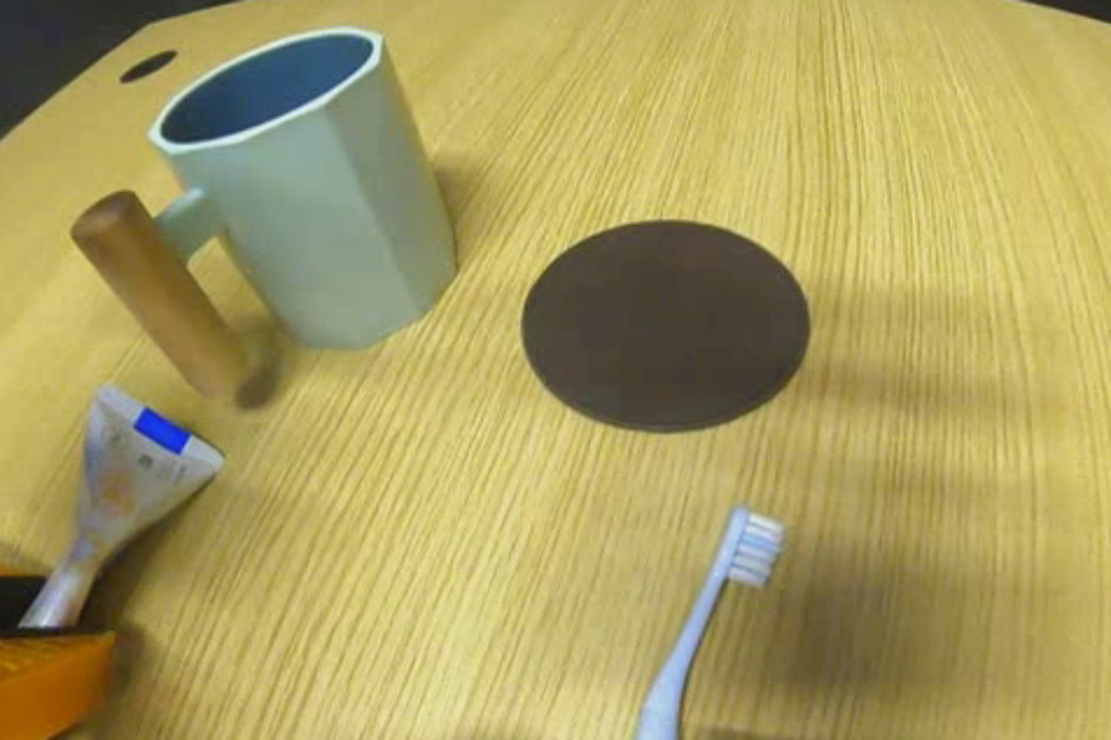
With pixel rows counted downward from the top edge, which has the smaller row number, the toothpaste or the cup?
The cup.

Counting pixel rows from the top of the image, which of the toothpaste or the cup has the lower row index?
The cup.

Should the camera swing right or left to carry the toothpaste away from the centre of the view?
Right.

